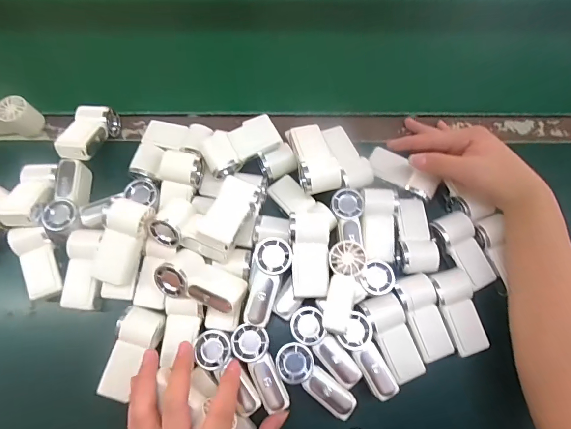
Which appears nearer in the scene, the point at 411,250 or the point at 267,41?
the point at 411,250

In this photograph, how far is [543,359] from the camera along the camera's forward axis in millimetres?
341

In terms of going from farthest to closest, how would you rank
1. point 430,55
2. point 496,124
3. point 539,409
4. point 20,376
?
point 430,55 > point 496,124 > point 20,376 > point 539,409

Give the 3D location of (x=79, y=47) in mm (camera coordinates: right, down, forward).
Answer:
(-426, -344, 721)

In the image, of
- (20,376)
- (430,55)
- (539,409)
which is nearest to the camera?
(539,409)

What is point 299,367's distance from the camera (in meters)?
0.37

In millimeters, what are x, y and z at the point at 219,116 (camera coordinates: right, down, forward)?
(-97, -144, 514)

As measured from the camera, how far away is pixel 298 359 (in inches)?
14.63

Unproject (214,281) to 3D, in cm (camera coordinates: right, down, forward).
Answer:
(-7.6, 7.2, 37.3)

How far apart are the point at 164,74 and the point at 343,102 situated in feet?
1.42

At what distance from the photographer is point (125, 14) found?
0.75 metres

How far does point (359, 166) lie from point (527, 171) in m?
0.18

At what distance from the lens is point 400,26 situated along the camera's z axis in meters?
0.79

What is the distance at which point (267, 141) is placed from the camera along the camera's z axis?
43.0 cm

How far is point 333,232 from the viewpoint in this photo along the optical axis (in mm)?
437

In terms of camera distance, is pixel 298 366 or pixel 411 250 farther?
pixel 411 250

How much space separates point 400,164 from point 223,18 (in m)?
0.60

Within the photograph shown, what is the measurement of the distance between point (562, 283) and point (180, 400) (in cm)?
37.5

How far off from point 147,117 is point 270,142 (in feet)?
0.68

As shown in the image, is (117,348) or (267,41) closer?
(117,348)

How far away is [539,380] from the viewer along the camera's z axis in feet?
1.12

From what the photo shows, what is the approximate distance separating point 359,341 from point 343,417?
0.250ft

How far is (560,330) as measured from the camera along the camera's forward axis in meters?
0.33
